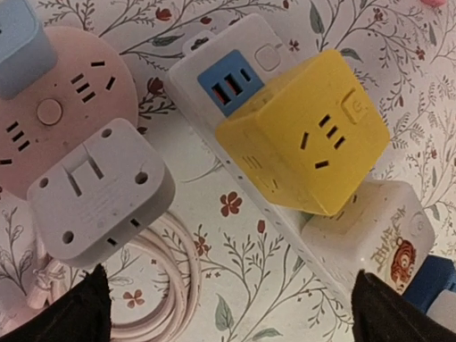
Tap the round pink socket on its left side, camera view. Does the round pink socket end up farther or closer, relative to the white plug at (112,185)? closer
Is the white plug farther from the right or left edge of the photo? right
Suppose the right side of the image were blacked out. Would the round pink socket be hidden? no
